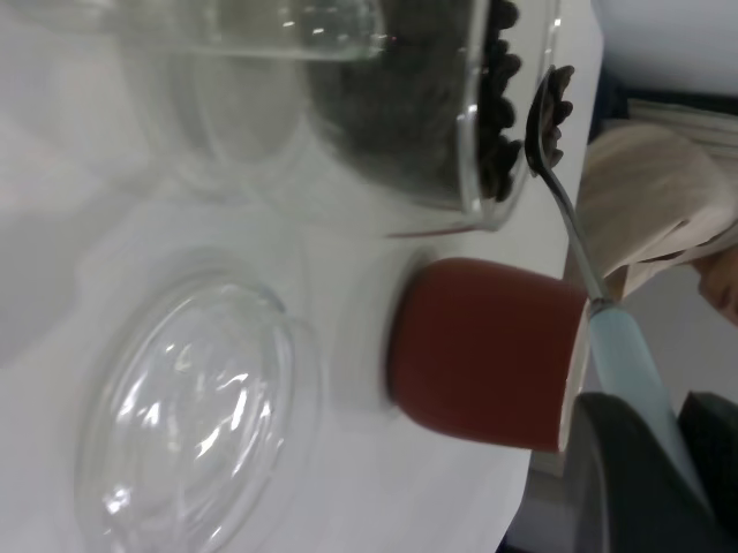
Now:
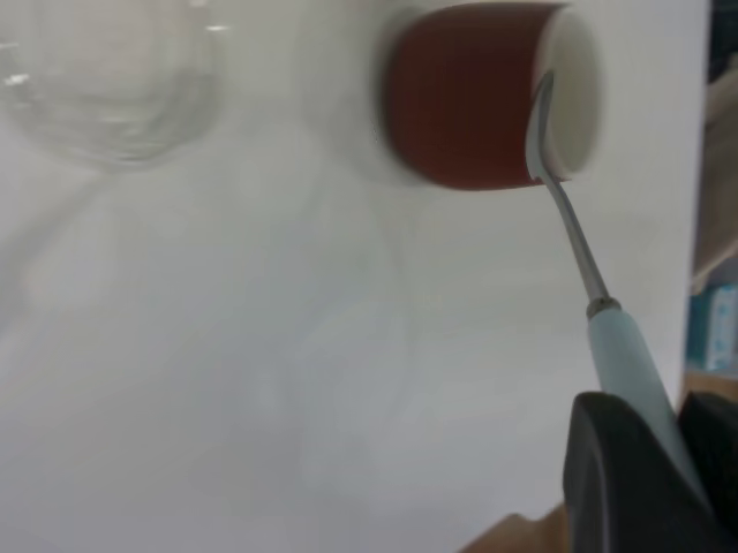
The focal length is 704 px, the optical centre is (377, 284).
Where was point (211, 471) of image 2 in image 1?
out of view
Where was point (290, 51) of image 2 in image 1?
[325, 353]
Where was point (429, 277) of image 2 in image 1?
[393, 504]
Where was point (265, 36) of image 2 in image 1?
[309, 349]
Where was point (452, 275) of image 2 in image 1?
[408, 492]
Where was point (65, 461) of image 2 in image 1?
out of view
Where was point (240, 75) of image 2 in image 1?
[286, 400]
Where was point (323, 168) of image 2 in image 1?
[334, 452]
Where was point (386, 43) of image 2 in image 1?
[391, 303]
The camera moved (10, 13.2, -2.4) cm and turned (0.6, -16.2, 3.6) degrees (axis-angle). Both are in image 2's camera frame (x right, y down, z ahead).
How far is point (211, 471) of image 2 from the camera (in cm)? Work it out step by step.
In image 1: out of view, so can't triangulate
Estimated depth ≈ 30.3 cm
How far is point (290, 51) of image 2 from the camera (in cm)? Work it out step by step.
In image 1: (325, 353)
Lens distortion: small
With the camera's turn undone = (325, 353) rotated by (-0.6, 16.2, -3.6) degrees = (531, 359)
Shift in y = 359 - 51 = 308 px
Pixels from centre = 359 - 284 = 75 px
Depth = (focal length × move down - pixels from centre × move ahead) / shift = (704 × 13.2 - 75 × (-2.4)) / 308 = (9292.8 - (-180)) / 308 = 9472.8 / 308 = 30.8 cm
